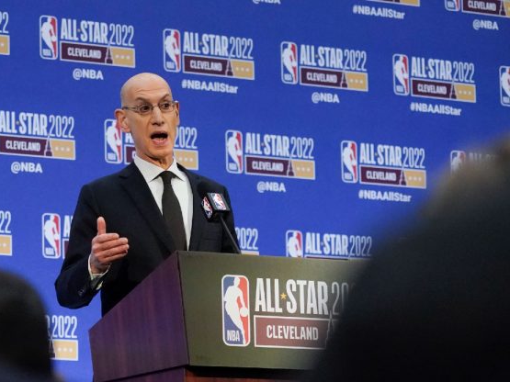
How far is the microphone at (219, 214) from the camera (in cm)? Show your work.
Opposite edges: (208, 180), (234, 252)
Physical size across the view ≈ 21.7 cm
Apparent size = √((234 − 208)² + (252 − 180)²) = 77 px
Focal length ≈ 2130 px
Depth = focal length × physical size ÷ apparent size = 2130 × 21.7 ÷ 77 = 600.3 cm
